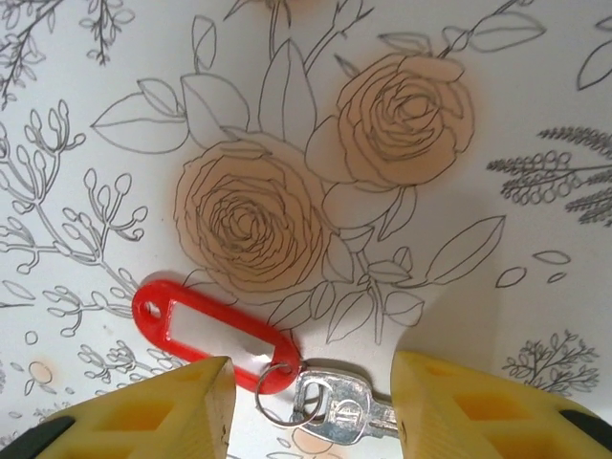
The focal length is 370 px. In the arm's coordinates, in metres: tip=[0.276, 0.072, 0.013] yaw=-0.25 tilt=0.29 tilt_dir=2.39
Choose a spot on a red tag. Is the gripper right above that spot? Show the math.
Red tag: pixel (215, 335)
Going straight down, the gripper lands at: (317, 361)
Offset right in the image: about -0.029 m
Offset up in the image: about 0.004 m
Image right, in the arm's axes = (cos(yaw), sin(yaw)) = (cos(-0.25), sin(-0.25)) = (0.969, -0.247)
Image up, in the arm's axes = (-sin(yaw), cos(yaw)) = (0.247, 0.969)
Move = offset right * image right + offset up * image up = -0.029 * (0.969, -0.247) + 0.004 * (0.247, 0.969) = (-0.027, 0.011) m
New position = tip + move = (0.276, 0.072) + (-0.027, 0.011) = (0.249, 0.083) m
Length of the move = sqrt((-0.027)^2 + 0.011^2) = 0.029 m
Lined up (within 0.02 m)? 0.029 >= 0.02, so no
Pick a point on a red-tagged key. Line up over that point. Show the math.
Red-tagged key: pixel (349, 409)
Going straight down, the gripper lands at: (317, 361)
Offset right in the image: about 0.009 m
Offset up in the image: about -0.014 m
Image right, in the arm's axes = (cos(yaw), sin(yaw)) = (cos(-0.25), sin(-0.25)) = (0.969, -0.247)
Image up, in the arm's axes = (-sin(yaw), cos(yaw)) = (0.247, 0.969)
Move = offset right * image right + offset up * image up = 0.009 * (0.969, -0.247) + (-0.014) * (0.247, 0.969) = (0.005, -0.016) m
New position = tip + move = (0.276, 0.072) + (0.005, -0.016) = (0.281, 0.056) m
Length of the move = sqrt(0.005^2 + (-0.016)^2) = 0.017 m
Lined up before moving (within 0.02 m)? 0.017 < 0.02, so yes
